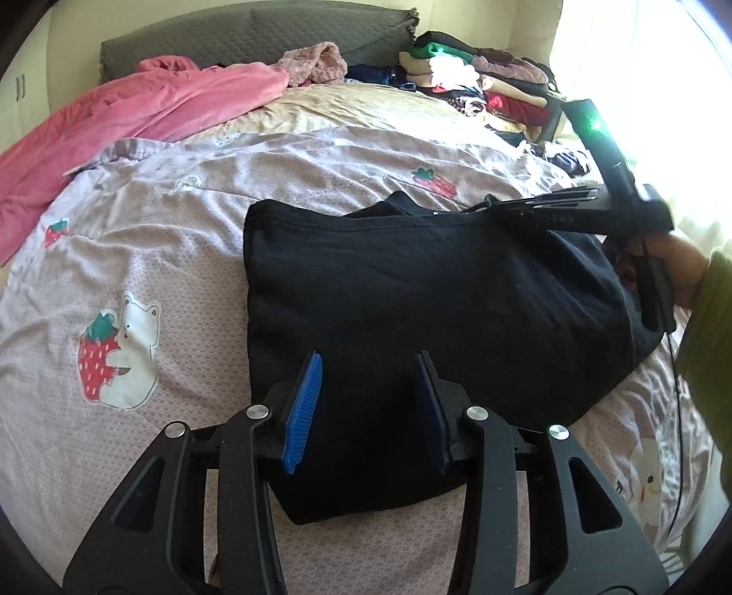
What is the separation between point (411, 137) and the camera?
435 millimetres

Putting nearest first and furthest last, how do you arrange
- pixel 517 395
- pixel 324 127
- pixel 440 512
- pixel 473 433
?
pixel 473 433
pixel 440 512
pixel 517 395
pixel 324 127

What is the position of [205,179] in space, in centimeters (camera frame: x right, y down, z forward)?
(-18.8, -13.1, 27.3)

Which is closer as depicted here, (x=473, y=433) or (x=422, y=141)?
(x=473, y=433)

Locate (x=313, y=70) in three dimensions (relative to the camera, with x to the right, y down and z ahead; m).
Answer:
(-0.266, -1.119, 1.086)

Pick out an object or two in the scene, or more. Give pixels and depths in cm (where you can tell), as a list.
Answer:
- black garment [435,293]: 17.6 cm
- pink blanket [151,114]
- beige sheet [366,114]: 66.5 cm
- lilac bedspread [192,274]: 18.9 cm
- grey quilted headboard [256,41]

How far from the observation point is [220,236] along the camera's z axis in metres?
0.218

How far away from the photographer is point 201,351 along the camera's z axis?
0.152 m

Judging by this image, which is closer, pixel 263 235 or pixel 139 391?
pixel 139 391

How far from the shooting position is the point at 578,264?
204 mm

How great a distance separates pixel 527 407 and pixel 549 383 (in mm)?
24

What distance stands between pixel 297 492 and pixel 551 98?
2133mm

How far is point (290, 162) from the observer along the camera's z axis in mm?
299

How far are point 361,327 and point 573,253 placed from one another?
210 mm

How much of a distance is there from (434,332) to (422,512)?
10.0 centimetres

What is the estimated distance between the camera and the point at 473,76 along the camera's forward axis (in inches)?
46.08

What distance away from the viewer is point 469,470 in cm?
6.2

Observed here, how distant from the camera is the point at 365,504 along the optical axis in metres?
0.097
